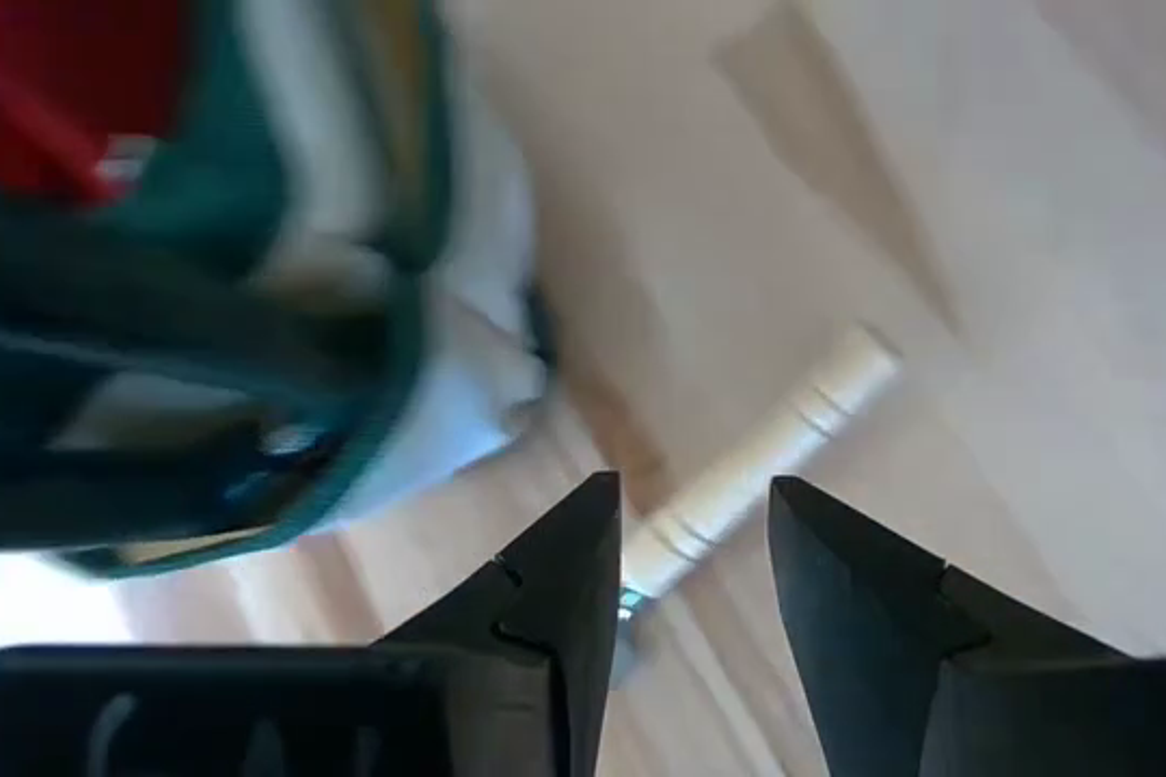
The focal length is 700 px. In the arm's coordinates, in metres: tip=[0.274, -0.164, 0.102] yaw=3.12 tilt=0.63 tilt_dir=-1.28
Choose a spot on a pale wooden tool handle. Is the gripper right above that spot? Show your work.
Pale wooden tool handle: at (696, 519)
Going straight down, the gripper lands at: (742, 541)
Offset right in the image ≈ -0.011 m
Offset up in the image ≈ 0.006 m
Image right, in the arm's axes = (cos(yaw), sin(yaw)) = (cos(3.12), sin(3.12)) = (-1.000, 0.022)
Image up, in the arm's axes = (-sin(yaw), cos(yaw)) = (-0.022, -1.000)
Move = offset right × image right + offset up × image up = -0.011 × (-1.000, 0.022) + 0.006 × (-0.022, -1.000) = (0.011, -0.006) m
Target = tip + move = (0.274, -0.164) + (0.011, -0.006) = (0.285, -0.170) m
Distance to move = √(0.011² + (-0.006)²) = 0.013 m
Lined up (within 0.02 m)? 0.013 < 0.02, so yes
